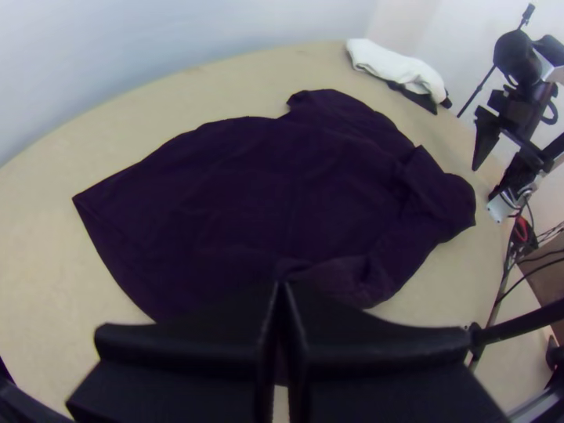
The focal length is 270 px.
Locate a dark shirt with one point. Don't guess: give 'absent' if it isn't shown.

(260, 188)

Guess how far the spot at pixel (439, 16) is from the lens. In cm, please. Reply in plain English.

Maybe 130.0 centimeters.

